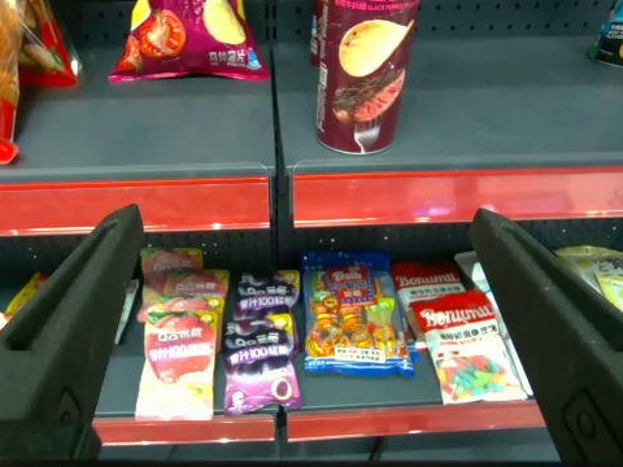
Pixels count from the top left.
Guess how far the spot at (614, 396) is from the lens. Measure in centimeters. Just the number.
7.9
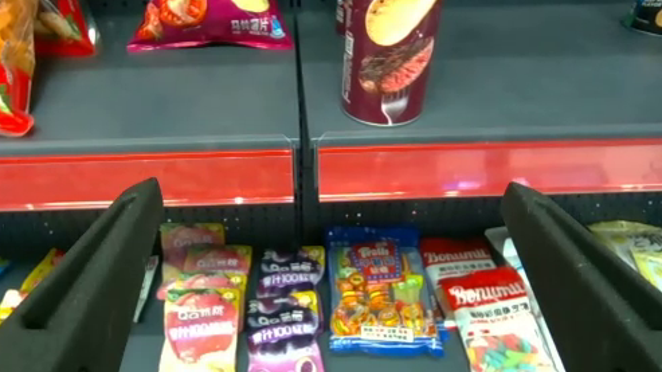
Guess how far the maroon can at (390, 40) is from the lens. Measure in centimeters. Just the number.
30.8
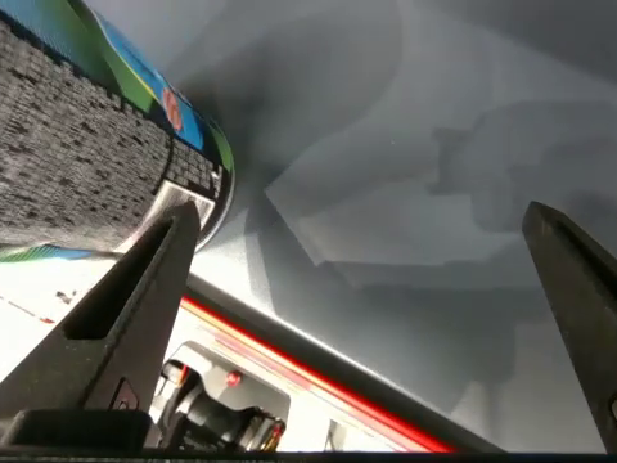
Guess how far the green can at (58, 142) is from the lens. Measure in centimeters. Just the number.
9.1
